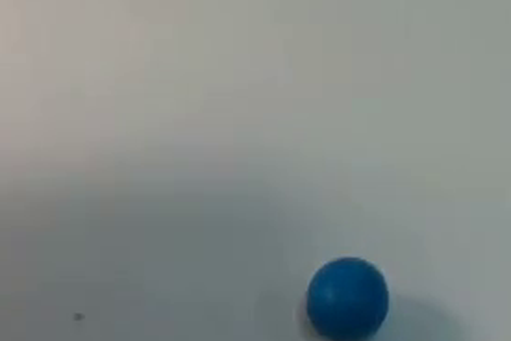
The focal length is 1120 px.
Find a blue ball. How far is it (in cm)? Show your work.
Position in the image: (345, 291)
Edges: (306, 301), (387, 301)
Span in the image = 387 - 306 = 81 px
Real span ≈ 4.2 cm
Depth = focal length · real span / span in the image = 1120 · 4.2 / 81 = 58.1 cm
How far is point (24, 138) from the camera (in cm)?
67.2
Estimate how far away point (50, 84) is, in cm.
70.4
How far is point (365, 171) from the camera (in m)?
0.68
